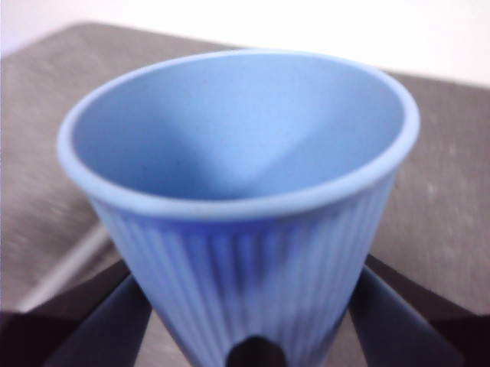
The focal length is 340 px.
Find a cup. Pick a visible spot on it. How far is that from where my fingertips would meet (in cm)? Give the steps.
Where the fingertips would meet: pixel (250, 248), depth ≈ 13.4 cm
Cup: pixel (245, 253), depth ≈ 5.8 cm
Forward = object depth - fingertip depth = 5.8 - 13.4 = -7.6 cm
Right of the fingertips ≈ -0.1 cm
Down from the fingertips ≈ -1.4 cm
Straight-line distance = √(forward² + right² + down²) = √((-7.6)² + (-0.1)² + (-1.4)²) = 7.7 cm
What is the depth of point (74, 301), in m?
0.084
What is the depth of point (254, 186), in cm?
12.8
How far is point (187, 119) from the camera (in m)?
0.111
